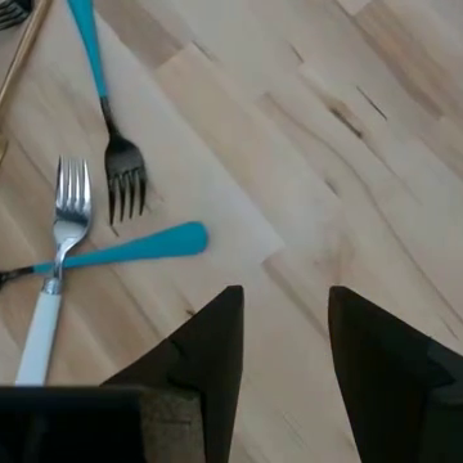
Approaching the white-handled fork at column 52, row 290 to sweep it over to the blue-handled fork at column 126, row 247: come at it from the left or right, in camera terms? Left
If someone named the wrong side of the white-handled fork at column 52, row 290 for the blue-handled fork at column 126, row 247 from the camera's view, which side would a correction say: left or right? Right
